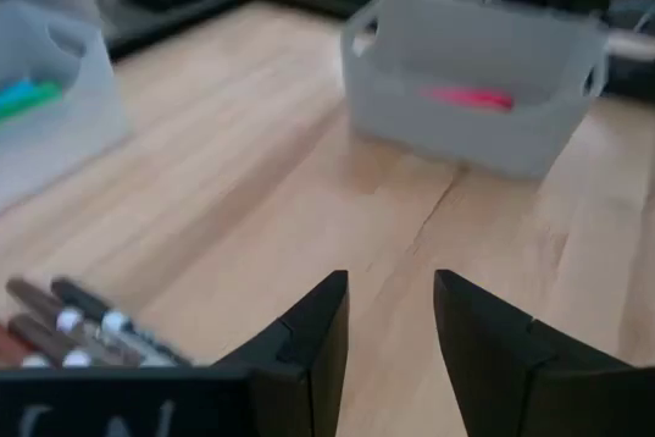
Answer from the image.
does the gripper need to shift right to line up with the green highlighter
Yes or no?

No.

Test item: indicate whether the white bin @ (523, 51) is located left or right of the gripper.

Right.

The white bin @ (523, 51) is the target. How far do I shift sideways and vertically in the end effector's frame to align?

Right 14.2cm and up 8.0cm.

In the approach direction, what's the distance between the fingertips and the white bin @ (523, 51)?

~30.1cm.

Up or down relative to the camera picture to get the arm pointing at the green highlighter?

Up.

